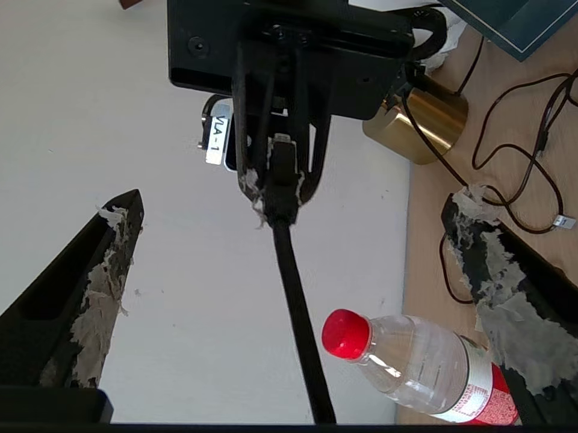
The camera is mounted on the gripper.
> depth of pixel (x=206, y=244)
[A] 171 centimeters [B] 110 centimeters [C] 71 centimeters [D] 46 centimeters
[D] 46 centimeters
> Estimate the true distance between pixel (x=409, y=151) and pixel (x=406, y=234).
[A] 13 centimeters [B] 6 centimeters
[A] 13 centimeters
> How far from the camera would you say pixel (x=193, y=318) is?
[A] 42 centimeters [B] 26 centimeters
[A] 42 centimeters
> Can you tell how far pixel (x=448, y=165) is from the camera?
[A] 241 centimeters [B] 119 centimeters [C] 59 centimeters
[C] 59 centimeters
> Which is farther away in this picture, pixel (x=262, y=253) or pixel (x=409, y=151)?
[A] pixel (x=409, y=151) [B] pixel (x=262, y=253)
[A] pixel (x=409, y=151)
> Range to pixel (x=347, y=29)?
[A] 18 centimeters [B] 9 centimeters
[A] 18 centimeters
